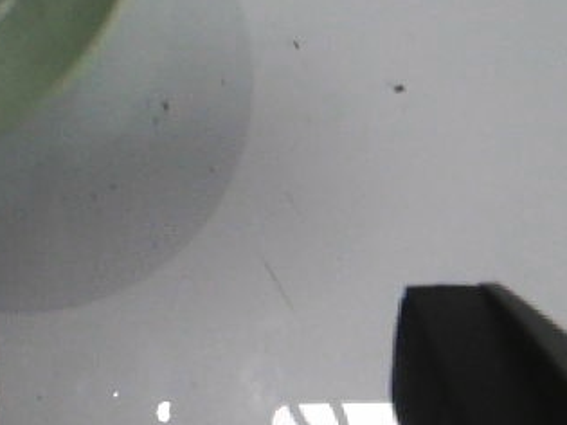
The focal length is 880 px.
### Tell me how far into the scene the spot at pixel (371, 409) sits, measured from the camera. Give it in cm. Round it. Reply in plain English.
In this image, the depth of the spot at pixel (371, 409) is roughly 27 centimeters.

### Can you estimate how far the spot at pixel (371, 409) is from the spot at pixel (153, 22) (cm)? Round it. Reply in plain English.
The Euclidean distance from the spot at pixel (153, 22) to the spot at pixel (371, 409) measures 13 centimeters.

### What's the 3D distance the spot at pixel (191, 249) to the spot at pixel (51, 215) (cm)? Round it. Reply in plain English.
The actual distance between the spot at pixel (191, 249) and the spot at pixel (51, 215) is close to 4 centimeters.

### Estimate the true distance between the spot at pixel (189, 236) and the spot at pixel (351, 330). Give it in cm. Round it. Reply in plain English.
The Euclidean distance from the spot at pixel (189, 236) to the spot at pixel (351, 330) measures 5 centimeters.

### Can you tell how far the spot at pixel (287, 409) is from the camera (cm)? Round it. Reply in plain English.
In camera coordinates, the spot at pixel (287, 409) has a depth of 27 centimeters.

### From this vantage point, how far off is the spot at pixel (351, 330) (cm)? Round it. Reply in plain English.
Seen from the camera, the spot at pixel (351, 330) lies at a depth of 27 centimeters.

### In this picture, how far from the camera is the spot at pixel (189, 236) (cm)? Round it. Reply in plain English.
Along the camera's viewing axis, the spot at pixel (189, 236) is 27 centimeters out.

